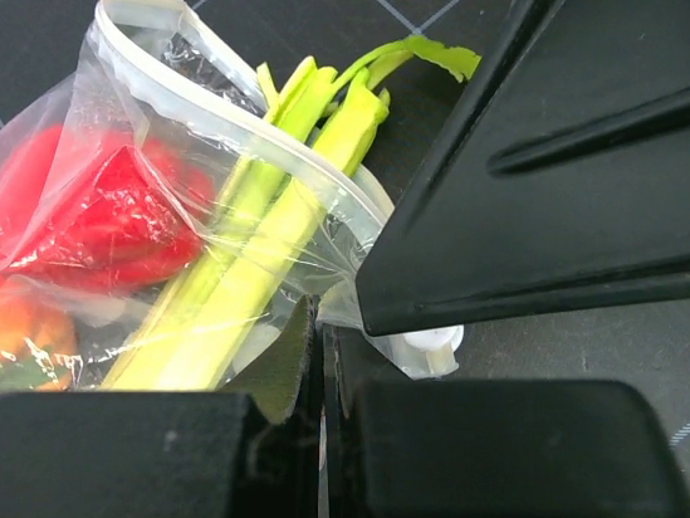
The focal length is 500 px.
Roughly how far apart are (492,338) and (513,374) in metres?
0.017

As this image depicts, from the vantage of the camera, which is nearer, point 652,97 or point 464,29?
point 652,97

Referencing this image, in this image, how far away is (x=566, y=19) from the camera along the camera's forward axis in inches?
2.82

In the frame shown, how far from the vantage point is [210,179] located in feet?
0.662

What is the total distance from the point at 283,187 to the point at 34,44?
0.219m

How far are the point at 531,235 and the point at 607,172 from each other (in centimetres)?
1.3

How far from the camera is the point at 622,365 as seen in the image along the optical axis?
0.207 metres

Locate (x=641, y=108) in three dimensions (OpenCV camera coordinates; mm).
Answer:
(39, -20, 65)

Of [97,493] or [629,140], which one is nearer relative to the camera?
[97,493]

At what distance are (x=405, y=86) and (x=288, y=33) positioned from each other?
0.074 meters

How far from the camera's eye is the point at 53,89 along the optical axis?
0.282 metres

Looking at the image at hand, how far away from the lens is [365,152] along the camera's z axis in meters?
0.228

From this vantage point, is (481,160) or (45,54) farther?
(45,54)

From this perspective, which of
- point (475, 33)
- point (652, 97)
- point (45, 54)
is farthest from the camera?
point (45, 54)

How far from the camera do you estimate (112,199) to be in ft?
0.632

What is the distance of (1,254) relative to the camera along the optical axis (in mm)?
193

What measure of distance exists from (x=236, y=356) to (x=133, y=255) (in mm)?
59

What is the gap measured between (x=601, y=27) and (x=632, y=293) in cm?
3.7

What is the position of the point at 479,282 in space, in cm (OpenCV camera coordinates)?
(2.1, 0.4, 7.8)

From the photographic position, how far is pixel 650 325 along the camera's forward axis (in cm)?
20.8

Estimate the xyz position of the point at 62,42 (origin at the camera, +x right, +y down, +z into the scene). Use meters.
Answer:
(-0.173, -0.132, 0.293)

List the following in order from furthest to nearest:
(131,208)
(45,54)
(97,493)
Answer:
(45,54), (131,208), (97,493)

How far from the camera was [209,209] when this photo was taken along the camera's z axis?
201 mm
